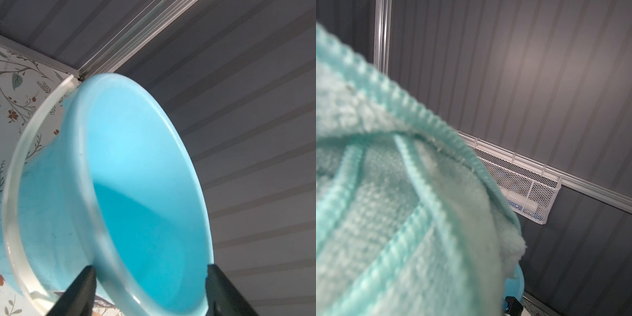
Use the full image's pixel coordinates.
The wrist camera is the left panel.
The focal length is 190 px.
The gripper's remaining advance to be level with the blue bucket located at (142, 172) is 13.8 cm.
